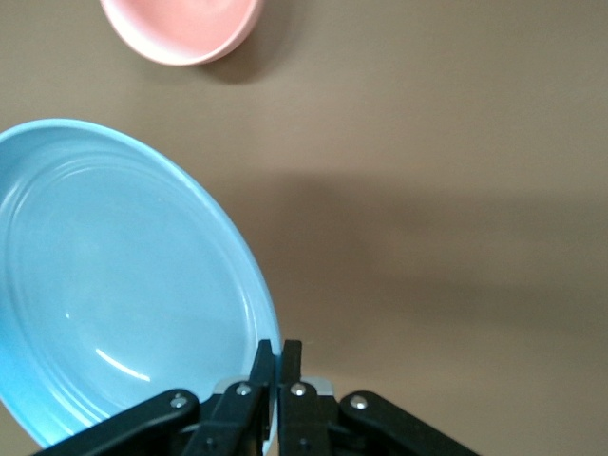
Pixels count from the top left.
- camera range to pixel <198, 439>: 8.8 cm
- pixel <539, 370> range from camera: 34.1 cm
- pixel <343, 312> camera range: 36.8 cm
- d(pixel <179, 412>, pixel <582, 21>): 36.1 cm
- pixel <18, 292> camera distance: 18.4 cm
